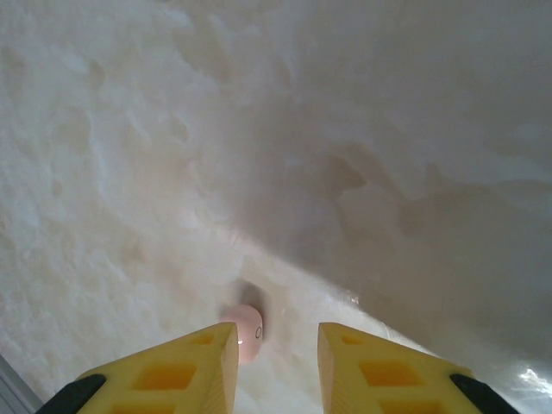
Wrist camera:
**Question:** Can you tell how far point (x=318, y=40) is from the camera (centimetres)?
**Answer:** 9.3

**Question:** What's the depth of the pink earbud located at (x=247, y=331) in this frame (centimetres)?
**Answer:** 11.8

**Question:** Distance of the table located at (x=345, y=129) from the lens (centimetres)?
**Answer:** 9.4

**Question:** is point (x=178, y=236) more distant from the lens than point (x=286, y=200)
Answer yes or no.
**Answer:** Yes.

